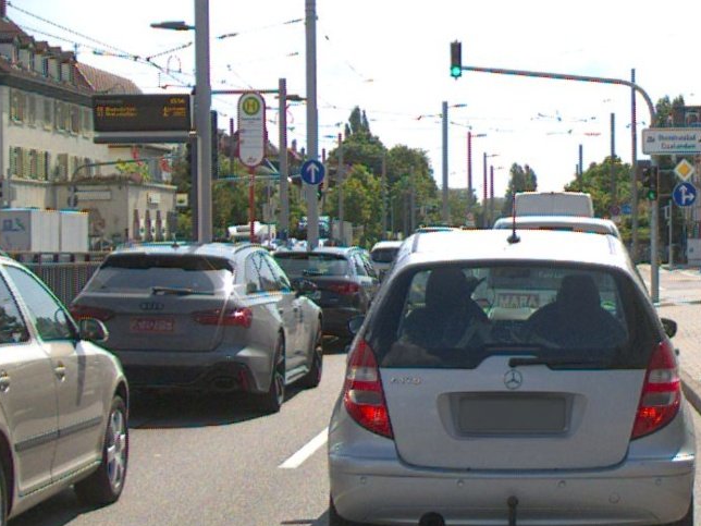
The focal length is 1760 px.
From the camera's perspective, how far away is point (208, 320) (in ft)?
50.1

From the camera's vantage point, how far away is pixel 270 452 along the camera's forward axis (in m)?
13.1

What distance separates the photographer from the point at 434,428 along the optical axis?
25.8ft

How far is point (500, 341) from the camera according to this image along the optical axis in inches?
337

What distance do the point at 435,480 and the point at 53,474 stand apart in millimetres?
2264

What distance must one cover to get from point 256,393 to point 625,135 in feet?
94.0

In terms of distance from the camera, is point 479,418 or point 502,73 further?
point 502,73

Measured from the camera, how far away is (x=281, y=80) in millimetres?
37931

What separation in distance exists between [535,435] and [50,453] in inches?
104

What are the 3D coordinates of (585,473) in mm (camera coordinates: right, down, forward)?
(1047, 897, 7806)

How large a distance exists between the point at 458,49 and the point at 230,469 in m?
31.7

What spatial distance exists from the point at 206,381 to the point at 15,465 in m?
6.90

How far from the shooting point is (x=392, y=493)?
783 centimetres

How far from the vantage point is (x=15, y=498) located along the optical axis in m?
8.39

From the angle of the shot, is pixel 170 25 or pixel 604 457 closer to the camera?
pixel 604 457

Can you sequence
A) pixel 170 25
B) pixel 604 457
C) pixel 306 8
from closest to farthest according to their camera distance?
pixel 604 457 → pixel 170 25 → pixel 306 8

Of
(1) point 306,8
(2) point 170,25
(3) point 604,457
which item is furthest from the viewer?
(1) point 306,8

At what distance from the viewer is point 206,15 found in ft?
101

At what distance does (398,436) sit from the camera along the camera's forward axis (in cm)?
788

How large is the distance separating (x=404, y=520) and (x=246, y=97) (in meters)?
26.8

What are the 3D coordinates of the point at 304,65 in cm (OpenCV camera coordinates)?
(-106, -439, 4143)

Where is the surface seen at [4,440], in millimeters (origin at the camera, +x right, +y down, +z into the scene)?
(-1571, 772, 8293)
